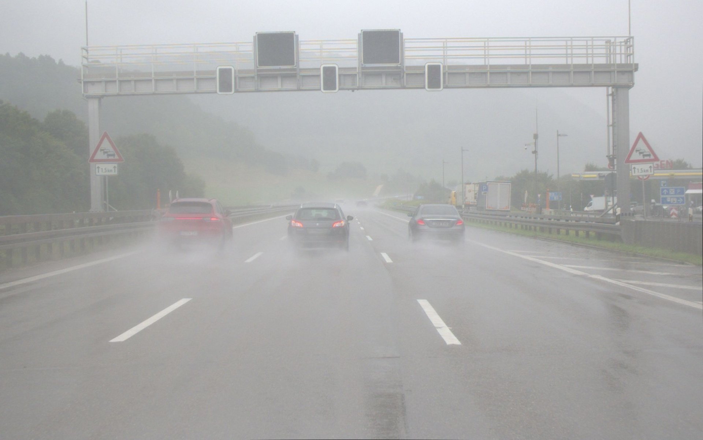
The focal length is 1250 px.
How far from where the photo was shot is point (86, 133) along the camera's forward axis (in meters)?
40.8

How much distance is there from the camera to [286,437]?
44.8 m

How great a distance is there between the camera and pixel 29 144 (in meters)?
40.5

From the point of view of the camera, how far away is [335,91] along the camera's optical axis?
147ft

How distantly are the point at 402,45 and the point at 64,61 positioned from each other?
39.0ft

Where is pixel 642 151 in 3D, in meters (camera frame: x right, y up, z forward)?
(9.63, 2.10, 41.17)

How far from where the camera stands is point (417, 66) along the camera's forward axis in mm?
44792

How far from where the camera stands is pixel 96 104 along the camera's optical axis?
40831 mm

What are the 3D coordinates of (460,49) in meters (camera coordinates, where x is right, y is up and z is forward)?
(3.96, 5.86, 44.68)

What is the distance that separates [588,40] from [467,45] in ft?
14.3

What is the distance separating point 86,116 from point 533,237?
50.1ft

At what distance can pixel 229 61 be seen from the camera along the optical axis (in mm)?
44798

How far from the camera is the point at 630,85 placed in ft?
148

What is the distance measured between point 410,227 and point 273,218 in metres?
4.91

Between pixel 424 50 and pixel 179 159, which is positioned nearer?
pixel 179 159

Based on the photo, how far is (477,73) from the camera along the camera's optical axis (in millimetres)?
45037

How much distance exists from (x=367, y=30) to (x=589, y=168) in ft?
30.6

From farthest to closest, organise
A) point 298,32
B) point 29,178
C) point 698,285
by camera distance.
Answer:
point 298,32
point 29,178
point 698,285

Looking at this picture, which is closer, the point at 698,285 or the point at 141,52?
the point at 698,285

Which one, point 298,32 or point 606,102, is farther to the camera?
point 298,32

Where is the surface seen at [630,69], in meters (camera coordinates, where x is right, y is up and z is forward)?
(10.10, 5.22, 45.10)

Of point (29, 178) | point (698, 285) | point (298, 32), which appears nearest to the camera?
point (698, 285)

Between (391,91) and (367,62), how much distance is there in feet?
4.33
